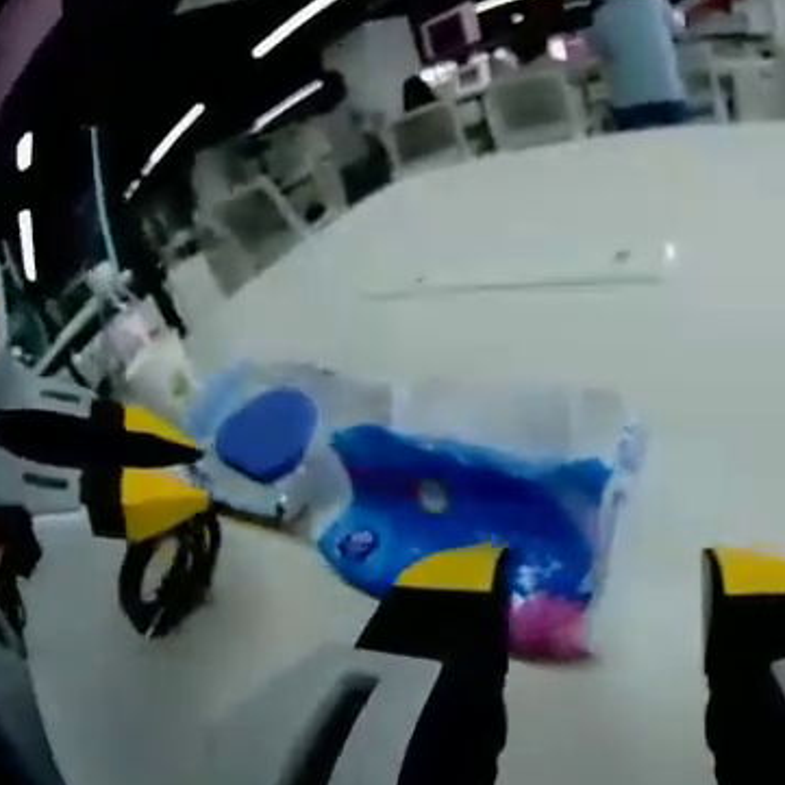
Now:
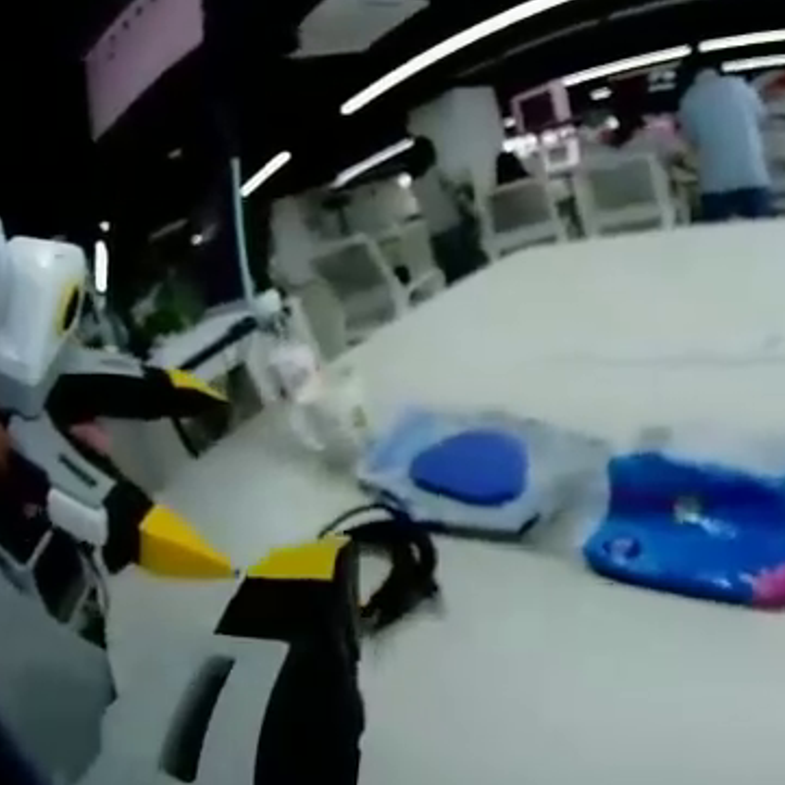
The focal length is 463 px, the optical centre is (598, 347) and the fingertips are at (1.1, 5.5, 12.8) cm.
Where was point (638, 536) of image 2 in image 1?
[378, 529]
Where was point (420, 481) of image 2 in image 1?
[221, 454]
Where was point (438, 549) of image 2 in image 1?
[221, 537]
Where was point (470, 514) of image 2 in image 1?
[250, 494]
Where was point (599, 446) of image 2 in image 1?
[378, 404]
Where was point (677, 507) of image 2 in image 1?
[421, 494]
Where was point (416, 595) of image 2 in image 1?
[200, 591]
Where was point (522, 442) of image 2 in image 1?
[314, 402]
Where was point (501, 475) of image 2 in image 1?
[282, 445]
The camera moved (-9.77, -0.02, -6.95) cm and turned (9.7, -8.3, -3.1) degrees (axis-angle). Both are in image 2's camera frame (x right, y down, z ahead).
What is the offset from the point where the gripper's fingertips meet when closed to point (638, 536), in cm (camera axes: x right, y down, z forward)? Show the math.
In image 1: (378, 529)
Lens distortion: too large to triangulate
Depth by eye ≈ 24.0 cm
Right of the camera ≈ 2.2 cm
Down from the camera ≈ 10.5 cm
From the fingertips = (right, down, depth) − fingertips = (2.2, 10.5, 24.0) − (1.1, 5.5, 12.8) = (1.1, 5.0, 11.2) cm
Between the fingers? no
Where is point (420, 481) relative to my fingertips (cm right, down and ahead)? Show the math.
In image 1: (221, 454)
Lens distortion: too large to triangulate
Depth by eye ≈ 33.2 cm
Right of the camera ≈ -13.9 cm
Down from the camera ≈ 10.5 cm
From the fingertips = (right, down, depth) − fingertips = (-13.9, 10.5, 33.2) − (1.1, 5.5, 12.8) = (-15.0, 5.0, 20.4) cm
Between the fingers? no
